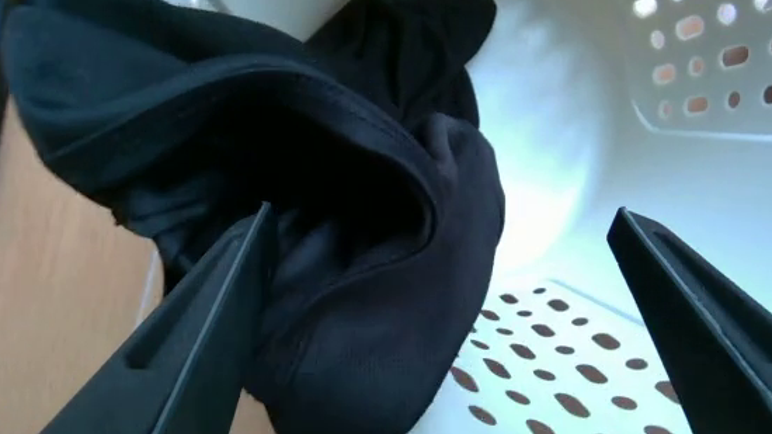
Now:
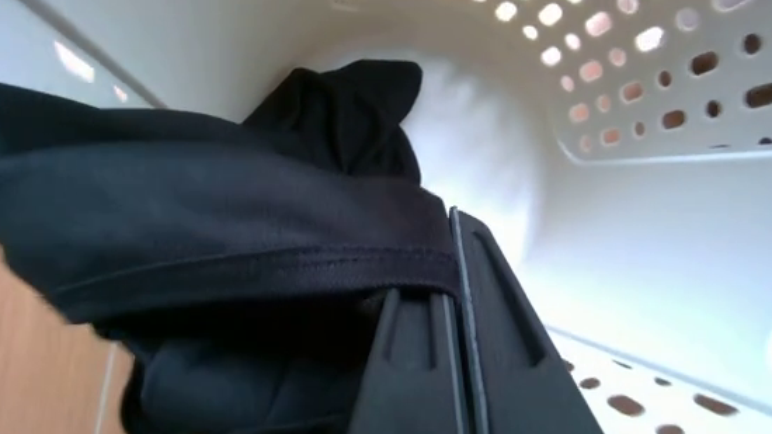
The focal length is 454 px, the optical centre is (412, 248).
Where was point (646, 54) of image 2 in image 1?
[763, 13]
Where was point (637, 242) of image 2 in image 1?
[709, 224]
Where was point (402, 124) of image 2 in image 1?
[467, 65]
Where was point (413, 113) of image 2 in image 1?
[480, 54]
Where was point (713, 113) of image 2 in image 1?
out of view
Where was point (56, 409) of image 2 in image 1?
[97, 313]
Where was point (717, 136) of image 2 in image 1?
out of view
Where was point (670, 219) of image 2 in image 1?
[752, 205]
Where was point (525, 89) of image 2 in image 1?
[607, 40]
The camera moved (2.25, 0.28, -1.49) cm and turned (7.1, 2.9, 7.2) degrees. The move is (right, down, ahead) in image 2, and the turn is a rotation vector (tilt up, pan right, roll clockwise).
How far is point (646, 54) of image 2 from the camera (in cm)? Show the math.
Match in image 1: (763, 13)
Lens distortion: small
Without the rotation = (763, 13) rotated by (-7.1, -2.9, -7.2) degrees = (684, 51)
Shift in x = 684 - 646 = 38 px
Pixels from centre = 684 - 412 = 272 px
Depth = (focal length · move right - pixels from centre · move ahead) / shift = (454 · 2.25 - 272 · (-1.49)) / 38 = (1021.5 - (-405.28)) / 38 = 1426.78 / 38 = 37.5 cm
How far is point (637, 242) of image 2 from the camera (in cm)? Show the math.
Match in image 1: (709, 224)
Lens distortion: small
Without the rotation = (709, 224) rotated by (-7.1, -2.9, -7.2) degrees = (675, 246)
Shift in x = 675 - 637 = 38 px
Pixels from centre = 675 - 412 = 263 px
Depth = (focal length · move right - pixels from centre · move ahead) / shift = (454 · 2.25 - 263 · (-1.49)) / 38 = (1021.5 - (-391.87)) / 38 = 1413.37 / 38 = 37.2 cm
